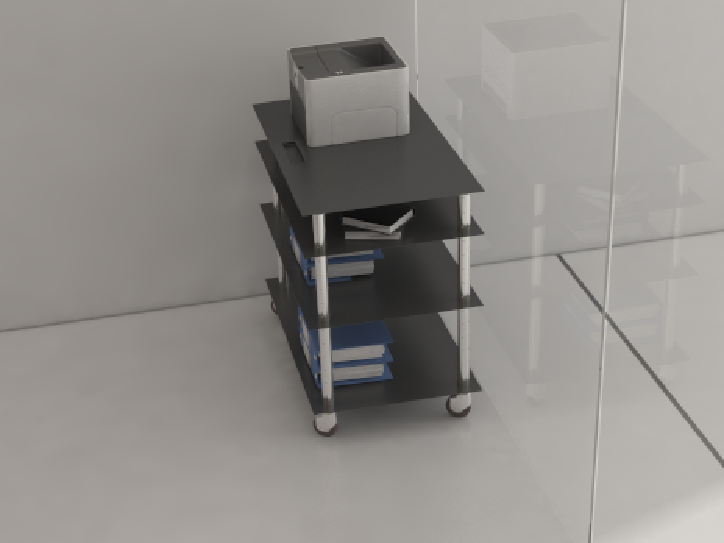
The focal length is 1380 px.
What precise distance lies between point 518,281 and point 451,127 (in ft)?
2.52

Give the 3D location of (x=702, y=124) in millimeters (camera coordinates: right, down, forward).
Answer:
(690, -299, 2942)

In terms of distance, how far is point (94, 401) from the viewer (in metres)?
4.88

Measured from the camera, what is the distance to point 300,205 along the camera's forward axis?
14.0 ft

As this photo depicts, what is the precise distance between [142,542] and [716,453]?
6.07 feet

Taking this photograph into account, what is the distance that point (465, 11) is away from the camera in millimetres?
4512

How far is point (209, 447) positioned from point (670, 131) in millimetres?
2107

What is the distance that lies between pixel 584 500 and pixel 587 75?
122 cm

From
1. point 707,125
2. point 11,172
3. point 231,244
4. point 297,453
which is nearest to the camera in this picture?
point 707,125

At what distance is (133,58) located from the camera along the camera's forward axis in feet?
16.4

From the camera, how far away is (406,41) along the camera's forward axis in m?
5.20

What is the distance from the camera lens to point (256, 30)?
5.05 metres

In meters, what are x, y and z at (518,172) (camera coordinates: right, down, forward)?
(0.46, -0.29, 4.19)

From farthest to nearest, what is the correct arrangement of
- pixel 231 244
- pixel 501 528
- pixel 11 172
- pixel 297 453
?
pixel 231 244, pixel 11 172, pixel 297 453, pixel 501 528

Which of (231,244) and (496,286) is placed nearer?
(496,286)

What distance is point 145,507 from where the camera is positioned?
4323 mm

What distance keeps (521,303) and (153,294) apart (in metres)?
1.71

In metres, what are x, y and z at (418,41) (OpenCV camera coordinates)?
(0.20, -0.84, 5.16)

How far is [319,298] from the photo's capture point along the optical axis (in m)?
4.39

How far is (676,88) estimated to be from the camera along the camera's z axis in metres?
3.04

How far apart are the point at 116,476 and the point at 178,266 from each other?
3.82ft

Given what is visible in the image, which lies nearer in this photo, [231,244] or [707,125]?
[707,125]

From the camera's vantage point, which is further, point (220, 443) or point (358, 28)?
point (358, 28)
